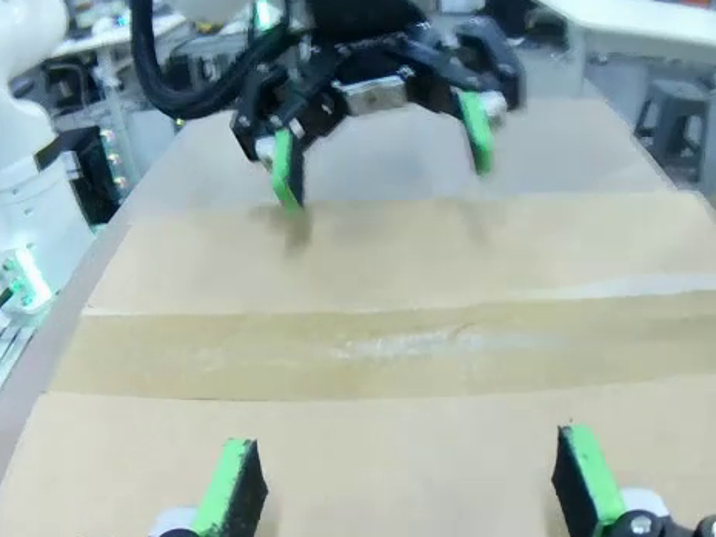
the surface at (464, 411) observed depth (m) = 0.172
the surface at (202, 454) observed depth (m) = 0.164
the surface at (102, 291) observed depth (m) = 0.237
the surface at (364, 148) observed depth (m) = 0.623
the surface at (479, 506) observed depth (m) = 0.143
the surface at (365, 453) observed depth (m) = 0.163
